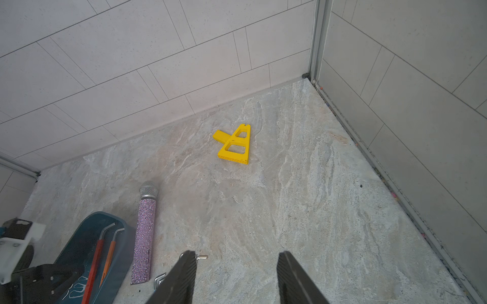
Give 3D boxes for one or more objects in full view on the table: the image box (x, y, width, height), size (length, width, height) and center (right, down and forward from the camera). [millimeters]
1. purple glittery microphone: [130, 181, 28, 104], [229, 42, 35], [-250, 183, 428] mm
2. yellow plastic stand: [213, 124, 38, 40], [130, 118, 18], [-39, -20, 525] mm

